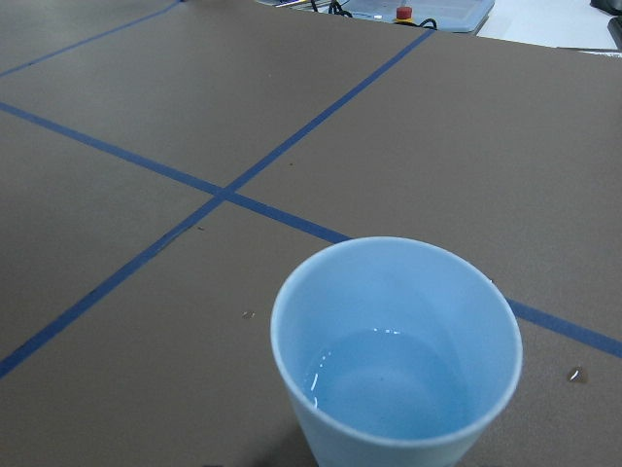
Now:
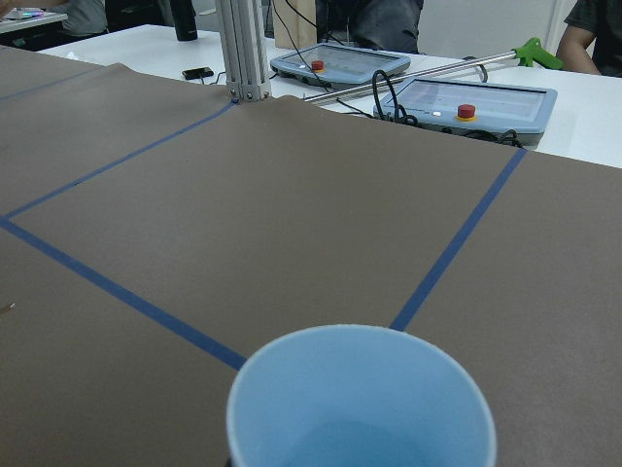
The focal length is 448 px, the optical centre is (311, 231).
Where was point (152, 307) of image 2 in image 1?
[91, 140]
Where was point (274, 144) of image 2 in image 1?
[213, 31]
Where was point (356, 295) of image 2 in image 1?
[259, 127]
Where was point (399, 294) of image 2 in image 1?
[294, 126]
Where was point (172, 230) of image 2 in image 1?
[113, 92]
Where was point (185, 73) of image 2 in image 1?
out of view
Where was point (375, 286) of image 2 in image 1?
[276, 122]
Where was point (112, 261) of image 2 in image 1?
[60, 113]
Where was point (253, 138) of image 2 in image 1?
[194, 27]
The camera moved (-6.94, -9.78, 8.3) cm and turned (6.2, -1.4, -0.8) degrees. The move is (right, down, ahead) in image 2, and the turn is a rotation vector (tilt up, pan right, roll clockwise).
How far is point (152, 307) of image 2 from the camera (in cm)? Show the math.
Same point in image 1: (91, 140)
Lens distortion: small
Without the rotation = (91, 140) rotated by (-6.2, 1.4, 0.8) degrees = (109, 187)
Parallax in y = 187 - 307 = -120 px
Pixels from centre = 187 - 231 = -44 px
Depth = (focal length * move down - pixels from centre * move ahead) / parallax = (448 * (-9.78) - (-44) * 8.3) / (-120) = (-4381.44 - (-365.2)) / (-120) = -4016.24 / (-120) = 33.5 cm
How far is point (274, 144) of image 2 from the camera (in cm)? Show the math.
Same point in image 1: (213, 31)
Lens distortion: small
Without the rotation = (213, 31) rotated by (-6.2, 1.4, 0.8) degrees = (230, 86)
Parallax in y = 86 - 144 = -58 px
Pixels from centre = 86 - 231 = -145 px
Depth = (focal length * move down - pixels from centre * move ahead) / parallax = (448 * (-9.78) - (-145) * 8.3) / (-58) = (-4381.44 - (-1203.5)) / (-58) = -3177.94 / (-58) = 54.8 cm
